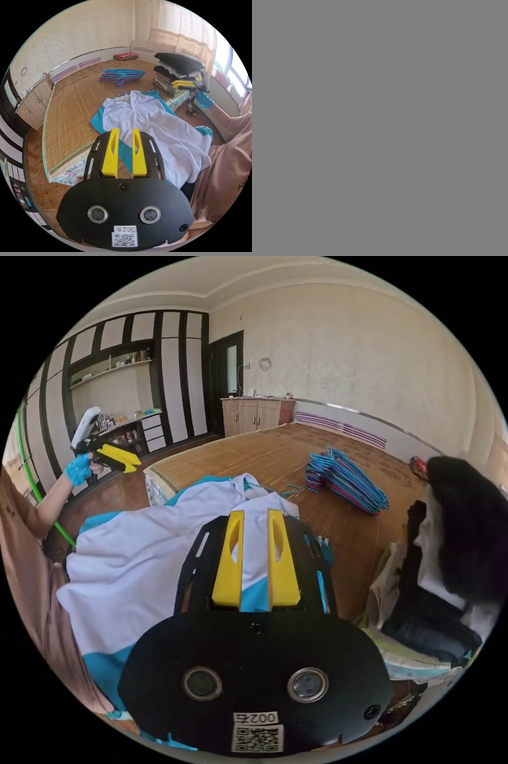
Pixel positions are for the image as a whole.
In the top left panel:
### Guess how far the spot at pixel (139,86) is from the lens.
That's 64.7 centimetres.

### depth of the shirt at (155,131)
38.2 centimetres or so.

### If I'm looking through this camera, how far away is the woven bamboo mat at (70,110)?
The camera is 50.6 centimetres from the woven bamboo mat at (70,110).

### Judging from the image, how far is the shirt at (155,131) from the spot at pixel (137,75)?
It's about 60.6 centimetres.

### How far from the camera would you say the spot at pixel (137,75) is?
63.7 centimetres, roughly.

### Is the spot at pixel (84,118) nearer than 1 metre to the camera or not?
Yep

